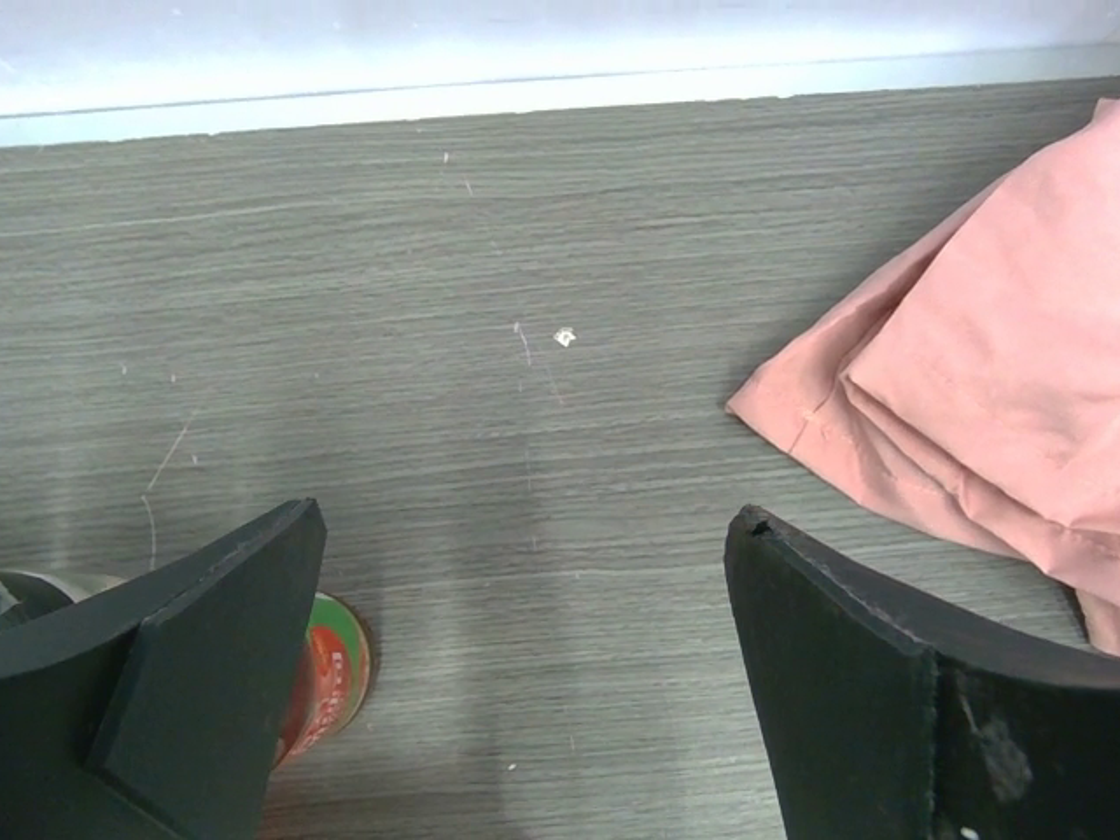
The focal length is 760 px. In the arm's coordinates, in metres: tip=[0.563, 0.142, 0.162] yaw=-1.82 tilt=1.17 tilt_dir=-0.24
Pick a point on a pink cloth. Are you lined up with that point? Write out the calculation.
Pink cloth: at (1028, 394)
Where the gripper would land if it went straight down: (527, 588)
Error right in the image ~ 0.162 m
Error up in the image ~ 0.056 m
Image right, in the arm's axes = (cos(yaw), sin(yaw)) = (cos(-1.82), sin(-1.82)) = (-0.247, -0.969)
Image up, in the arm's axes = (-sin(yaw), cos(yaw)) = (0.969, -0.247)
Move = error right * image right + error up * image up = 0.162 * (-0.247, -0.969) + 0.056 * (0.969, -0.247) = (0.014, -0.171) m
Goal = tip + move = (0.563, 0.142) + (0.014, -0.171) = (0.577, -0.029) m
Distance to move = sqrt(0.014**2 + (-0.171)**2) = 0.172 m
Lined up (within 0.02 m)? 0.172 >= 0.02, so no
